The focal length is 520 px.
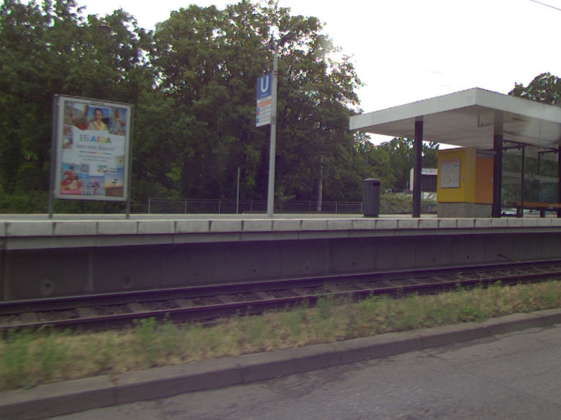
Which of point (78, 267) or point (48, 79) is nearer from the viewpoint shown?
point (78, 267)

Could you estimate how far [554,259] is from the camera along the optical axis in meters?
12.5

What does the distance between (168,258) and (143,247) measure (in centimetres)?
50

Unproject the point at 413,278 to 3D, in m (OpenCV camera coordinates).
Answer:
(2.54, 1.25, 9.78)

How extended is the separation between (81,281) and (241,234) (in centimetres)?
268

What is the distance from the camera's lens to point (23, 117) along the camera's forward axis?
33987mm

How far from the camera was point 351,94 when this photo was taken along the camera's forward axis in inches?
1349

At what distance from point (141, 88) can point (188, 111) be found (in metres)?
3.37

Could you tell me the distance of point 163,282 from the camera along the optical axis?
9.09m

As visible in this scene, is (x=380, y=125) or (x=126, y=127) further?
(x=380, y=125)

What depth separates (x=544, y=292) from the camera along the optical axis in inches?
277

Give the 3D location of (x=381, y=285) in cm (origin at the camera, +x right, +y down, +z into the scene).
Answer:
(182, 131, 918)

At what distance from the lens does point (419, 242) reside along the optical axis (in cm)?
1215

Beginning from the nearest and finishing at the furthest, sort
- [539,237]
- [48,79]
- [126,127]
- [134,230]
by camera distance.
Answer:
[134,230] → [126,127] → [539,237] → [48,79]

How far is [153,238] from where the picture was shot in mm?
8361

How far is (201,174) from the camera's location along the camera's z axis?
126ft

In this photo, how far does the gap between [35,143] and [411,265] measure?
2923 centimetres

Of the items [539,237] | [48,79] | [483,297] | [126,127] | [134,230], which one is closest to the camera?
[483,297]

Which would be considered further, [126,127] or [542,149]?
[542,149]

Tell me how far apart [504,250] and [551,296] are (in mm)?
7131

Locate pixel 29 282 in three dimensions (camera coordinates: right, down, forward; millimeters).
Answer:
(-3823, 1065, 8043)

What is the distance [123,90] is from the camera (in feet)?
101

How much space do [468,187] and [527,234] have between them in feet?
6.80
